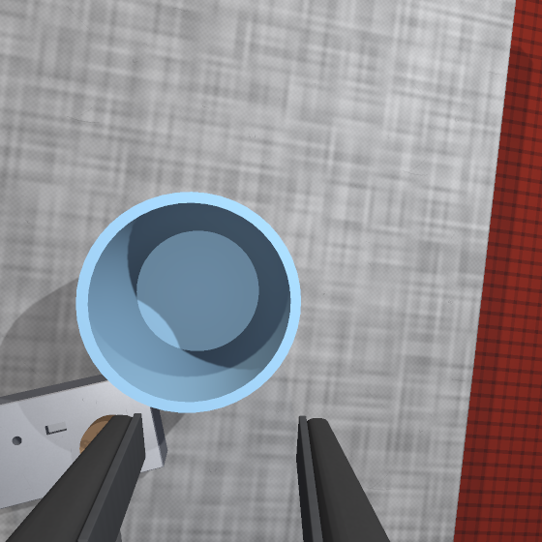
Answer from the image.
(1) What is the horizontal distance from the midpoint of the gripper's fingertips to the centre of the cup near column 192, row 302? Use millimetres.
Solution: ~33 millimeters
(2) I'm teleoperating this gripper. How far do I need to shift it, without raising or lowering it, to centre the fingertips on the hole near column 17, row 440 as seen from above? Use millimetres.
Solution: ~102 millimeters
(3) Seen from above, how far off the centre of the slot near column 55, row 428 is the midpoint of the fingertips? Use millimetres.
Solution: ~84 millimeters
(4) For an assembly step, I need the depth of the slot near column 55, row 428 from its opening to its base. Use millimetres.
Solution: ~3 millimeters
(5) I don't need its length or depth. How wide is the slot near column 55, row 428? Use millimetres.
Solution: ~4 millimeters
